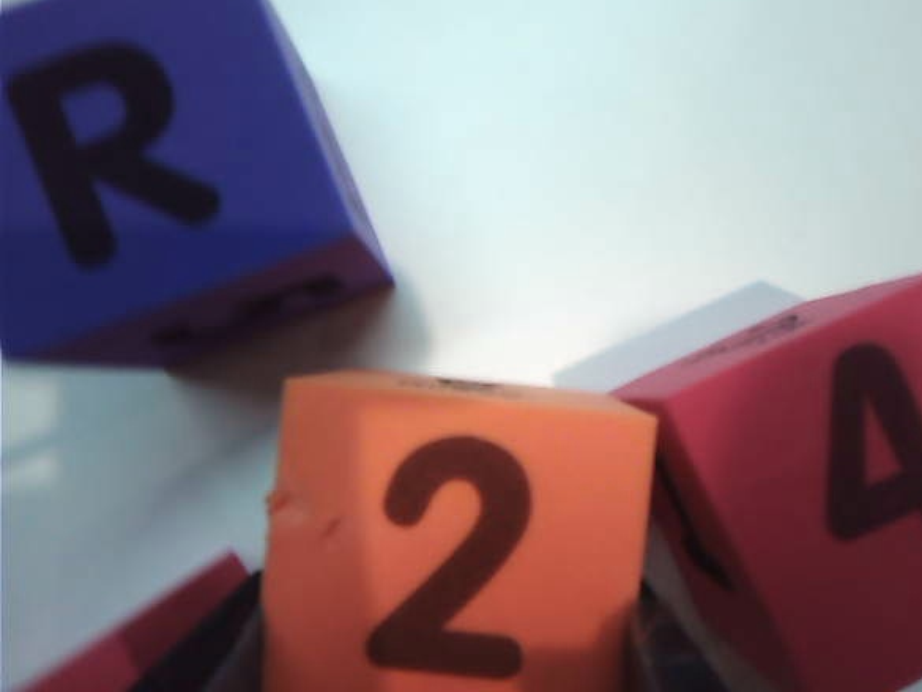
Q: If the purple block near [183, 210] were in the middle of the frame, which direction, left or right, would the camera turn to put the red cube near [836, 435] there instead?
A: Right.
Q: If a robot misplaced the red cube near [836, 435] onto the purple block near [183, 210]'s location, which direction in the image fixes it, right or left?
A: Right.
Q: A scanner reads this picture one horizontal line at a time, beginning with the bottom line. Which of the purple block near [183, 210] or the orange block near [457, 522] does it reach first?
A: The orange block.
